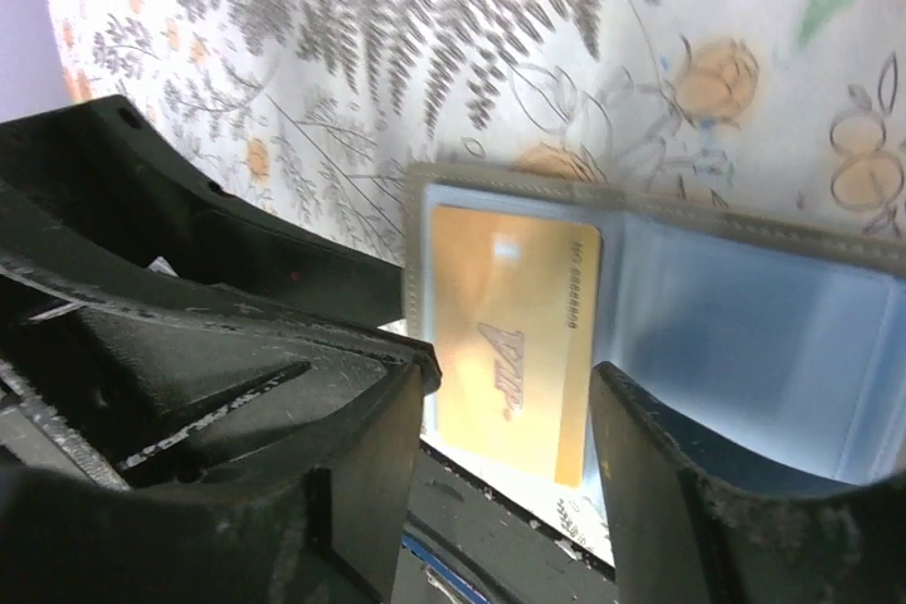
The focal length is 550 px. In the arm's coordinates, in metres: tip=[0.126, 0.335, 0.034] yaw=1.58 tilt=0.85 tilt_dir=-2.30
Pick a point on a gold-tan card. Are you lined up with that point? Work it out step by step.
Gold-tan card: pixel (516, 263)
Where the gripper would land if lowered straight down: (545, 354)
Offset right in the image ≈ -0.010 m
Offset up in the image ≈ 0.026 m
Image right, in the arm's axes = (cos(yaw), sin(yaw)) = (cos(1.58), sin(1.58)) = (-0.009, 1.000)
Image up, in the arm's axes = (-sin(yaw), cos(yaw)) = (-1.000, -0.009)
Move = offset right × image right + offset up × image up = -0.010 × (-0.009, 1.000) + 0.026 × (-1.000, -0.009) = (-0.026, -0.010) m
Target = tip + move = (0.126, 0.335) + (-0.026, -0.010) = (0.100, 0.325) m
Distance to move = √((-0.026)² + (-0.010)²) = 0.028 m
Lined up (within 0.02 m)? 0.028 ≥ 0.02, so no
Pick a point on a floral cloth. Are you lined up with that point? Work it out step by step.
Floral cloth: pixel (823, 112)
Where the gripper would land if lowered straight down: (545, 354)
Offset right in the image ≈ 0.061 m
Offset up in the image ≈ 0.067 m
Image right, in the arm's axes = (cos(yaw), sin(yaw)) = (cos(1.58), sin(1.58)) = (-0.009, 1.000)
Image up, in the arm's axes = (-sin(yaw), cos(yaw)) = (-1.000, -0.009)
Move = offset right × image right + offset up × image up = 0.061 × (-0.009, 1.000) + 0.067 × (-1.000, -0.009) = (-0.068, 0.060) m
Target = tip + move = (0.126, 0.335) + (-0.068, 0.060) = (0.058, 0.395) m
Distance to move = √((-0.068)² + 0.060²) = 0.091 m
Lined up (within 0.02 m)? 0.091 ≥ 0.02, so no
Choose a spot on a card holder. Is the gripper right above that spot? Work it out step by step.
Card holder: pixel (831, 342)
Where the gripper would land if lowered straight down: (545, 354)
Offset right in the image ≈ 0.070 m
Offset up in the image ≈ 0.017 m
Image right, in the arm's axes = (cos(yaw), sin(yaw)) = (cos(1.58), sin(1.58)) = (-0.009, 1.000)
Image up, in the arm's axes = (-sin(yaw), cos(yaw)) = (-1.000, -0.009)
Move = offset right × image right + offset up × image up = 0.070 × (-0.009, 1.000) + 0.017 × (-1.000, -0.009) = (-0.018, 0.070) m
Target = tip + move = (0.126, 0.335) + (-0.018, 0.070) = (0.108, 0.405) m
Distance to move = √((-0.018)² + 0.070²) = 0.072 m
Lined up (within 0.02 m)? 0.072 ≥ 0.02, so no
